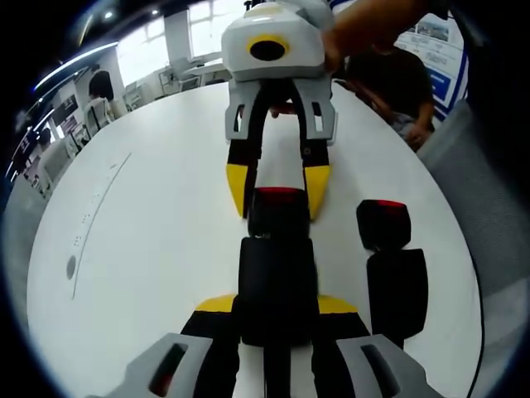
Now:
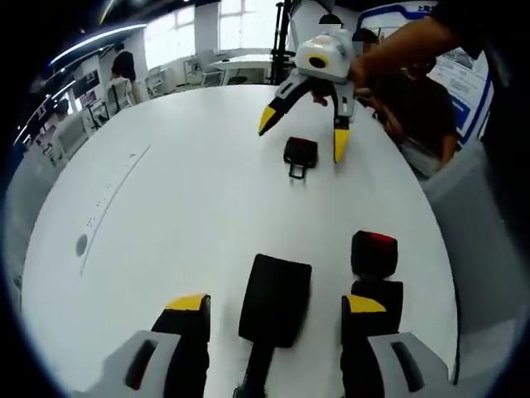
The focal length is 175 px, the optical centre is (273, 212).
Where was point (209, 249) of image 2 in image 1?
[196, 246]
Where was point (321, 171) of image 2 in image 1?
hidden
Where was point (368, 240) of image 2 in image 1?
[375, 208]
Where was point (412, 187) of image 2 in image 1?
[407, 154]
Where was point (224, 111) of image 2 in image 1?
[201, 109]
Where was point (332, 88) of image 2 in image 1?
moved
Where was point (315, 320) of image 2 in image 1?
hidden
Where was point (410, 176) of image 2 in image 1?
[402, 144]
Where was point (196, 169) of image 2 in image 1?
[176, 167]
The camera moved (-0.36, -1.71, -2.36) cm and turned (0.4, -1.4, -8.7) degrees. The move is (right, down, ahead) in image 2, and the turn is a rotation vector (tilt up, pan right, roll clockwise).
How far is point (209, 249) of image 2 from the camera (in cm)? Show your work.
Match in image 1: (196, 246)
Lens distortion: too large to triangulate
Depth ≈ 17.5 cm
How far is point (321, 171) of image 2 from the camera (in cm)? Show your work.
Match in image 1: hidden, so can't triangulate
Depth ≈ 25.4 cm
